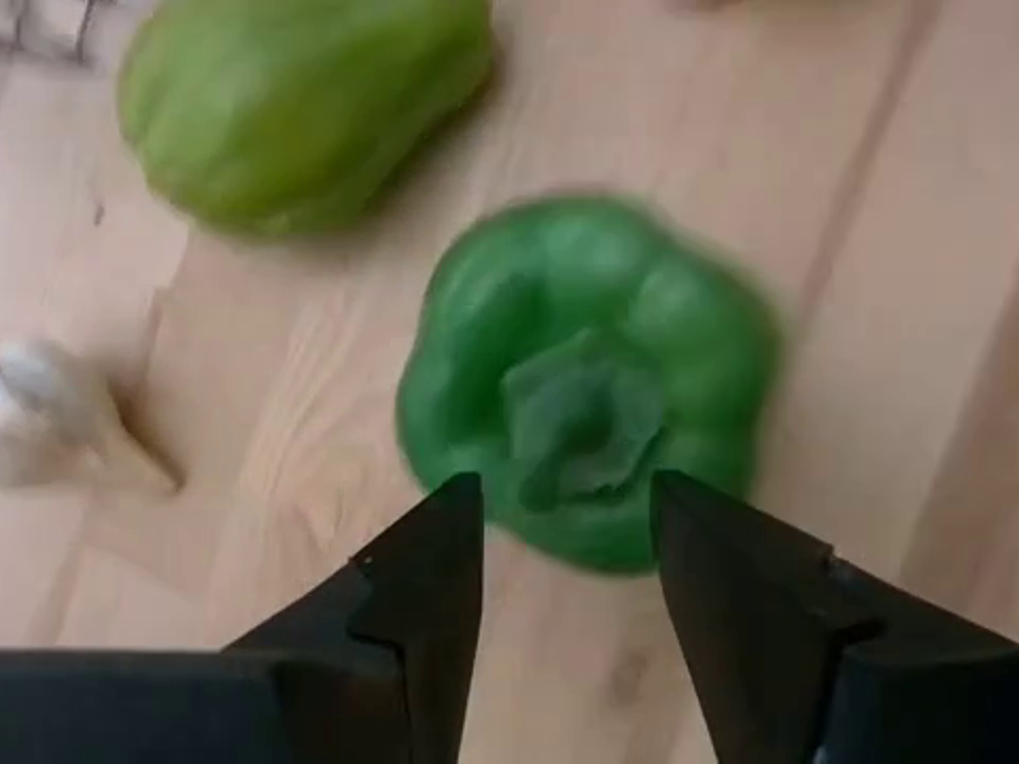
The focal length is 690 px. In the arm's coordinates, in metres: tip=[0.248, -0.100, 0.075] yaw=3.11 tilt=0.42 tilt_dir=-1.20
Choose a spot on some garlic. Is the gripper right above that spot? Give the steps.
Garlic: at (32, 414)
Spot straight below the gripper: (568, 497)
Error right in the image ≈ -0.156 m
Error up in the image ≈ 0.015 m
Image right, in the arm's axes = (cos(yaw), sin(yaw)) = (cos(3.11), sin(3.11)) = (-1.000, 0.032)
Image up, in the arm's axes = (-sin(yaw), cos(yaw)) = (-0.032, -1.000)
Move = error right × image right + error up × image up = -0.156 × (-1.000, 0.032) + 0.015 × (-0.032, -1.000) = (0.156, -0.020) m
Goal = tip + move = (0.248, -0.100) + (0.156, -0.020) = (0.404, -0.120) m
Length of the move = √(0.156² + (-0.020)²) = 0.157 m
Lined up (within 0.02 m)? 0.157 ≥ 0.02, so no
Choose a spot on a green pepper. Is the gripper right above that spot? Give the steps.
Green pepper: at (582, 378)
Spot straight below the gripper: (568, 497)
Error right in the image ≈ 0.003 m
Error up in the image ≈ 0.021 m
Image right, in the arm's axes = (cos(yaw), sin(yaw)) = (cos(3.11), sin(3.11)) = (-1.000, 0.032)
Image up, in the arm's axes = (-sin(yaw), cos(yaw)) = (-0.032, -1.000)
Move = error right × image right + error up × image up = 0.003 × (-1.000, 0.032) + 0.021 × (-0.032, -1.000) = (-0.004, -0.021) m
Goal = tip + move = (0.248, -0.100) + (-0.004, -0.021) = (0.244, -0.121) m
Length of the move = √((-0.004)² + (-0.021)²) = 0.021 m
Lined up (within 0.02 m)? 0.021 ≥ 0.02, so no
